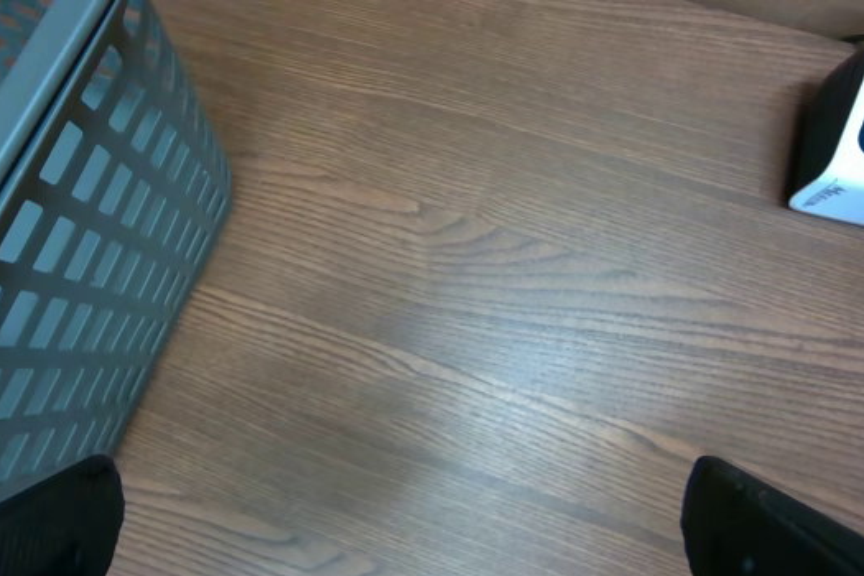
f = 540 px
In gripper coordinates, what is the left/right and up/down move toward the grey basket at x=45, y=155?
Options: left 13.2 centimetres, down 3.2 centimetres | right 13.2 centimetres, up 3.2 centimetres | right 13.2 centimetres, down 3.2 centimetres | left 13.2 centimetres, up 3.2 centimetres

left 13.2 centimetres, up 3.2 centimetres

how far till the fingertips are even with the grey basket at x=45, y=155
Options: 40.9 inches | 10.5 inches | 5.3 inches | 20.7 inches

5.3 inches

